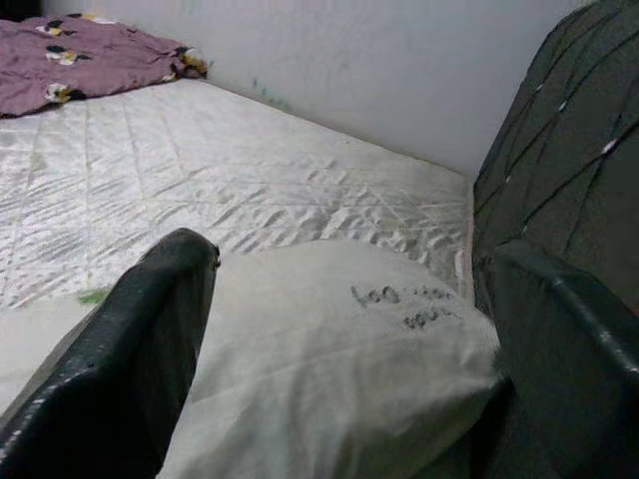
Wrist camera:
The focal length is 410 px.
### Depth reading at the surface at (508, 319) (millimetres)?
91

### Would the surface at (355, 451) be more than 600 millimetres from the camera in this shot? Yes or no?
no

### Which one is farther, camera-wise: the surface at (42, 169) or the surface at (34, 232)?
surface at (42, 169)

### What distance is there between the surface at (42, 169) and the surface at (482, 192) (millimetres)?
1001

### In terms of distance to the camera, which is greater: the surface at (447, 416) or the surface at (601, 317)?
surface at (447, 416)

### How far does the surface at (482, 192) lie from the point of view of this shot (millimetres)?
1069

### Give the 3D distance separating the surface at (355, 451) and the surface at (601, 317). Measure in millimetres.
310

